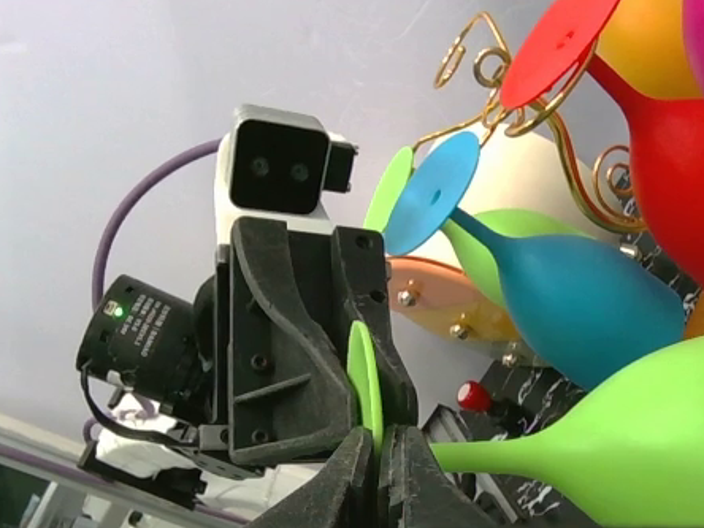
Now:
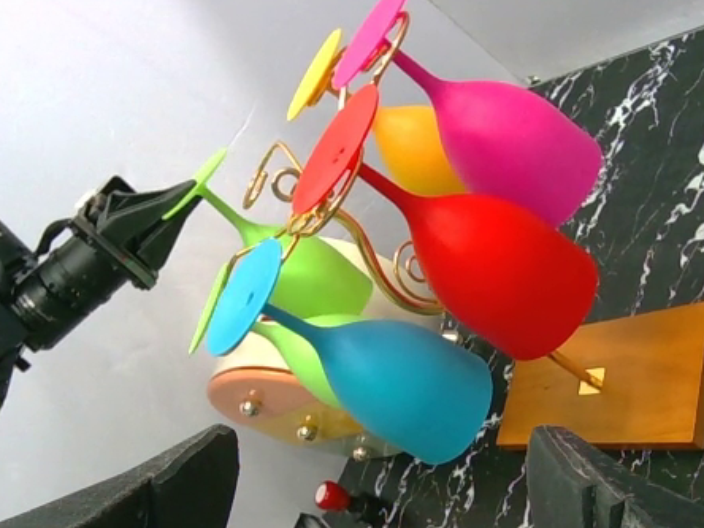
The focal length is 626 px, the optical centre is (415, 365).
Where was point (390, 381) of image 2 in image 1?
[572, 307]
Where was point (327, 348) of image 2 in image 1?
[507, 259]
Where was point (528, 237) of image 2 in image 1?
out of view
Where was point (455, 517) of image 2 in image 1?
hidden
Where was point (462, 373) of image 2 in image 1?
[653, 309]
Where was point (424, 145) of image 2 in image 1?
[653, 27]
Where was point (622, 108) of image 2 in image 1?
out of view
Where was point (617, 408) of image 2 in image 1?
out of view
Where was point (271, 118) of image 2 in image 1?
out of view
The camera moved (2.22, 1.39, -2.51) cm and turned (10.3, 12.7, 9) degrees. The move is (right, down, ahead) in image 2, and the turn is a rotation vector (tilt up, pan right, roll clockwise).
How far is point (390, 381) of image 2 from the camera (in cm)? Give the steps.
Same point in image 1: (572, 307)
Lens distortion: small
With the camera's turn undone = (572, 307) rotated by (-10.3, -12.7, -9) degrees = (428, 407)
Parallax in x = 428 - 390 = 38 px
Pixels from centre = 428 - 415 = 13 px
Depth = (focal length * move right - pixels from centre * move ahead) / parallax = (626 * 2.22 - 13 * (-2.51)) / 38 = (1389.72 - (-32.63)) / 38 = 1422.35 / 38 = 37.4 cm
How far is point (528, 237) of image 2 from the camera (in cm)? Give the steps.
Same point in image 1: out of view, so can't triangulate
Estimated depth ~ 34.3 cm
